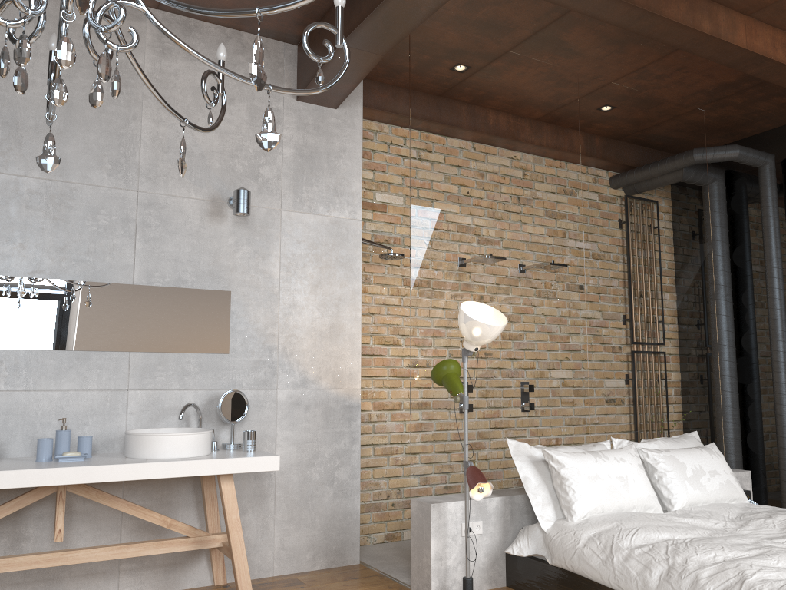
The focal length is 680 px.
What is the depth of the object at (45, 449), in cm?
331.6
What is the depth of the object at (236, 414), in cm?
392.7
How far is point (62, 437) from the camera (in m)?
3.402
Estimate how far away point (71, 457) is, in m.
3.310
